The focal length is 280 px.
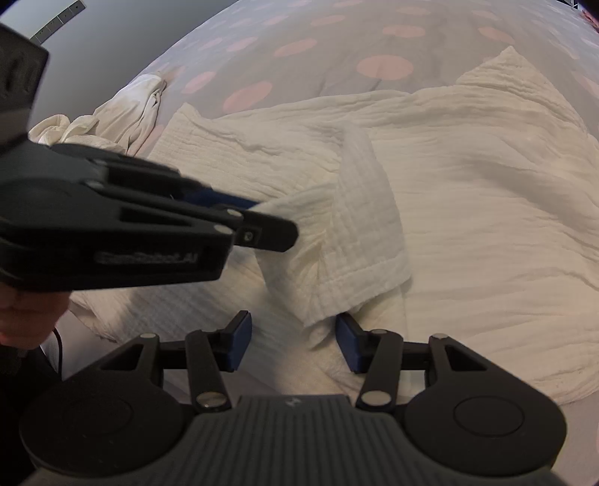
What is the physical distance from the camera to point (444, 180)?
18.3cm

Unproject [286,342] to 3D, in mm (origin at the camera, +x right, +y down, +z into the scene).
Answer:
(-5, 55, 165)

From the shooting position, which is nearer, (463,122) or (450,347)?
(450,347)

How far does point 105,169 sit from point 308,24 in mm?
548

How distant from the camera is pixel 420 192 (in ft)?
0.625

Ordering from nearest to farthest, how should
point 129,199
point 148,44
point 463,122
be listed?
point 129,199
point 463,122
point 148,44

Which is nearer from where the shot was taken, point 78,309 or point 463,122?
point 463,122

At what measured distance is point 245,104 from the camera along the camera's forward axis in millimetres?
327

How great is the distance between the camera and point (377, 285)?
5.19 inches

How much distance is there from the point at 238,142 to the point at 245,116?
5.6 centimetres

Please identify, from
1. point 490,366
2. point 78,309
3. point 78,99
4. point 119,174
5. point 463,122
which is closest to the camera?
point 490,366

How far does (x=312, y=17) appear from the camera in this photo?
1.501 feet

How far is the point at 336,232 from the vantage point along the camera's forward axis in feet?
0.448

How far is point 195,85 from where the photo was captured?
42.8cm

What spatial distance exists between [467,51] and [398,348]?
430 millimetres

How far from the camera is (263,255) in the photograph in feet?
0.536

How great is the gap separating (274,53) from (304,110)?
247mm

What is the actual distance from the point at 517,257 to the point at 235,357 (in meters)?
0.180

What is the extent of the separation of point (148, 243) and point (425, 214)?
0.176 m

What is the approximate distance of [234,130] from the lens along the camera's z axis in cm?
25.5

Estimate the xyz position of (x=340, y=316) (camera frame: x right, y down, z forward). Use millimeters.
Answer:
(21, 30, 127)

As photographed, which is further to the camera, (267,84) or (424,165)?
(267,84)

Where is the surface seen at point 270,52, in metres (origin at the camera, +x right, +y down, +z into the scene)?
(-0.042, -0.351, 0.401)
